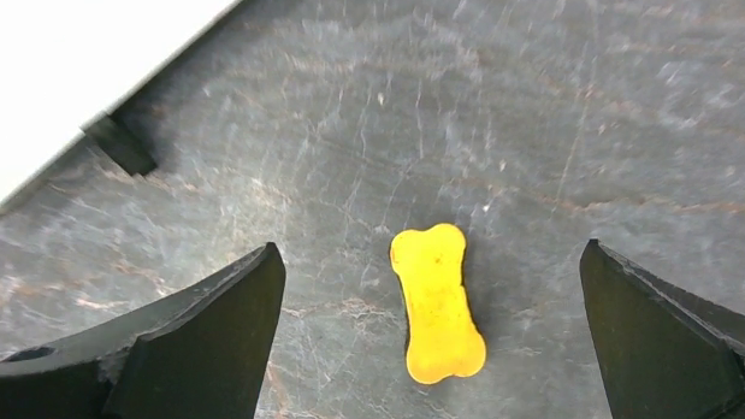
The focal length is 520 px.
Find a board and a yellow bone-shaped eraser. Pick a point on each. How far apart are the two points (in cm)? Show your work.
Board: at (74, 4), depth ≈ 22.2 cm
Yellow bone-shaped eraser: at (436, 305), depth ≈ 24.3 cm
Difference in the image plane ≈ 20.5 cm
Depth difference = 24.3 - 22.2 = 2.1 cm
Distance = √(difference in the image plane² + depth difference²) = √(20.5² + 2.1²) = 20.6 cm
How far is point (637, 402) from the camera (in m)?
0.108
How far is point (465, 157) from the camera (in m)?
0.273
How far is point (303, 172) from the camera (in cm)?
26.9
